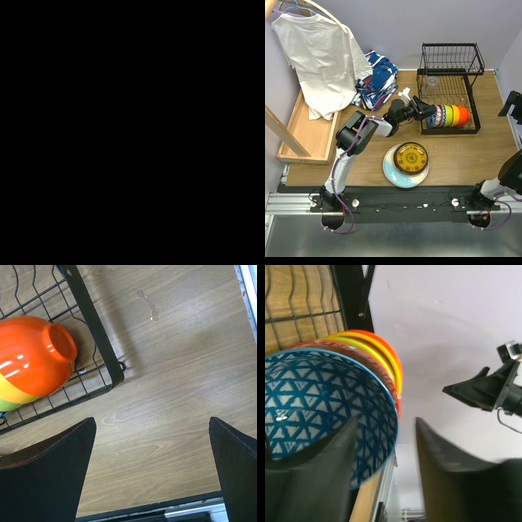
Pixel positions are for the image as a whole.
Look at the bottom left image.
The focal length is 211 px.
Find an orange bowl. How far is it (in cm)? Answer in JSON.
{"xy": [32, 354], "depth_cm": 24.6}
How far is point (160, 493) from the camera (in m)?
0.40
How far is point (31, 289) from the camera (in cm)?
32.2
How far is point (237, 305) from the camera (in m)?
0.28
